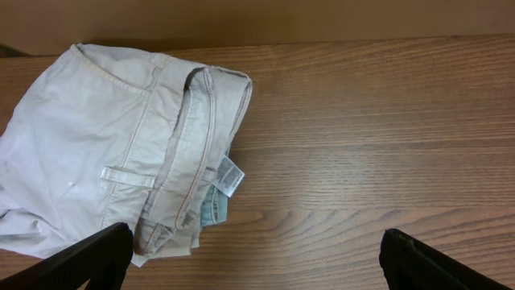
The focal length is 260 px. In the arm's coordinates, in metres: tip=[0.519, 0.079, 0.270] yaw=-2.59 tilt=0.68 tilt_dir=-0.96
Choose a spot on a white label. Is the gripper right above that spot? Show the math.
White label: at (229, 176)
Spot straight below the gripper: (265, 213)
Error right in the picture ≈ -0.045 m
Error up in the picture ≈ 0.045 m
Picture right, in the arm's axes = (cos(yaw), sin(yaw)) = (cos(-2.59), sin(-2.59)) = (-0.852, -0.524)
Picture up, in the arm's axes = (-sin(yaw), cos(yaw)) = (0.524, -0.852)
Move = error right × picture right + error up × picture up = -0.045 × (-0.852, -0.524) + 0.045 × (0.524, -0.852) = (0.062, -0.015) m
Goal = tip + move = (0.519, 0.079) + (0.062, -0.015) = (0.581, 0.064) m
Length of the move = √(0.062² + (-0.015)²) = 0.064 m
Lined up (within 0.02 m)? 0.064 ≥ 0.02, so no
